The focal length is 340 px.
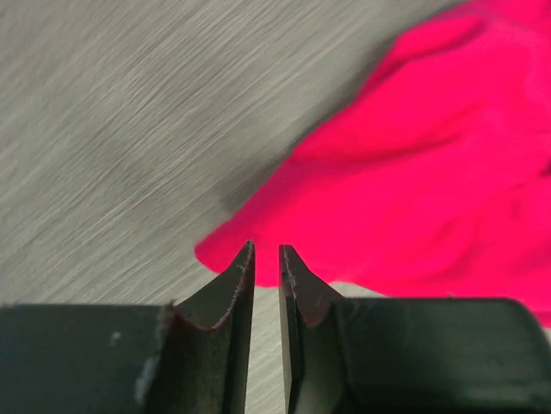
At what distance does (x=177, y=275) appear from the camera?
0.26 m

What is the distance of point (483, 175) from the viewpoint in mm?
204

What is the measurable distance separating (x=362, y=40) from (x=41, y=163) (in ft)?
0.82

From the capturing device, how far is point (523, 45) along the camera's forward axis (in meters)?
0.19

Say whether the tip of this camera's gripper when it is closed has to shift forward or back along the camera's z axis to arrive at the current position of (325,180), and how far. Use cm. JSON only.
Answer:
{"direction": "forward", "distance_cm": 5.2}

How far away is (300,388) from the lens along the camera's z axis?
6.9 cm

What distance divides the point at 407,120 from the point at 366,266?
9.7cm

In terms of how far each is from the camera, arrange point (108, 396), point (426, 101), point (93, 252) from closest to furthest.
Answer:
point (108, 396) < point (426, 101) < point (93, 252)

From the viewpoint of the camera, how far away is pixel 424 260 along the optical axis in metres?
0.22

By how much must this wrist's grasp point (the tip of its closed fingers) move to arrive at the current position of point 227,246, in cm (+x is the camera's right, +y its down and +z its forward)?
(-2.8, 0.5, 6.6)

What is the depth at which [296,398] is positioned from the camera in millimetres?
75

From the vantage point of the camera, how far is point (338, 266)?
0.22 metres

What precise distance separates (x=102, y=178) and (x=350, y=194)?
0.18m

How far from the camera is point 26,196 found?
25.2 cm

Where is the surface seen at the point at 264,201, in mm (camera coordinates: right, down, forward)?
(-7, -5, 207)

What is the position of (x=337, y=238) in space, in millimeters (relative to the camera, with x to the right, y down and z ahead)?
(38, 18, 210)

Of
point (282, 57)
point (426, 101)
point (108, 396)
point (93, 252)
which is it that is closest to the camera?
point (108, 396)

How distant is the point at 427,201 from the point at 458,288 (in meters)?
0.06

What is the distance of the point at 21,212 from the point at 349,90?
26.1cm

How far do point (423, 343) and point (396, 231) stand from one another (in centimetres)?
19.3

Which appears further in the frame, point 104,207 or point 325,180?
point 104,207

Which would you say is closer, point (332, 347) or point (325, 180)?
point (332, 347)

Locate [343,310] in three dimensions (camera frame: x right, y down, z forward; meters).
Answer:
(0.007, 0.011, 0.037)

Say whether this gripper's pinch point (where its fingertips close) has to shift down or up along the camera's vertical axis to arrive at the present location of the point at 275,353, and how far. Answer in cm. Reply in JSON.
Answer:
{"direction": "down", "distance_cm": 10.0}

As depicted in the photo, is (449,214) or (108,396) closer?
(108,396)

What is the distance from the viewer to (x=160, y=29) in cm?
23.2

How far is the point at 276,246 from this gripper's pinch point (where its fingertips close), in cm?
6.0
